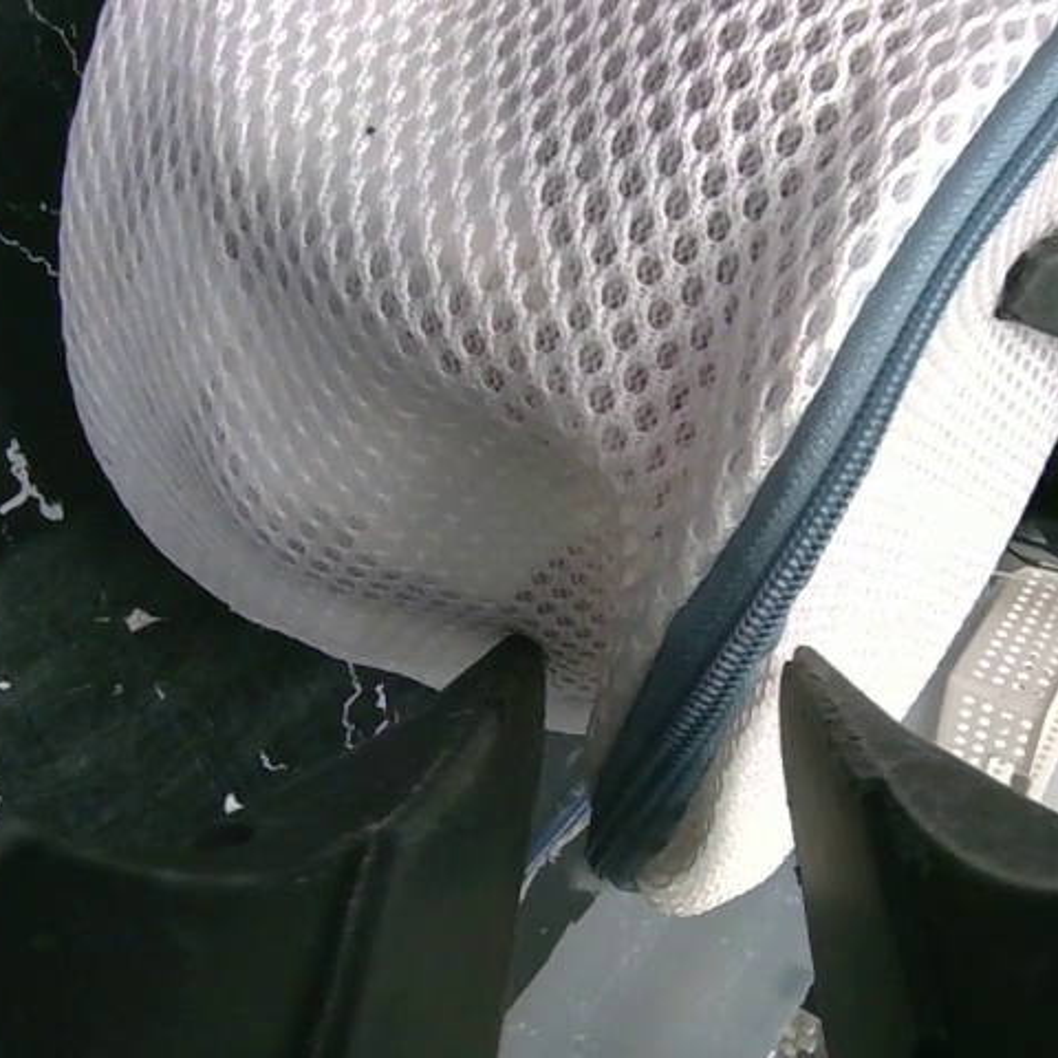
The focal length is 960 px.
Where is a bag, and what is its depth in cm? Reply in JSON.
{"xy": [549, 364], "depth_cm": 11.3}
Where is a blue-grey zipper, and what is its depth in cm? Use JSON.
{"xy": [732, 618], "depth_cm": 11.4}
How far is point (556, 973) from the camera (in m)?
0.371
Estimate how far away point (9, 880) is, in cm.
3.3
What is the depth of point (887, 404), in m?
0.114
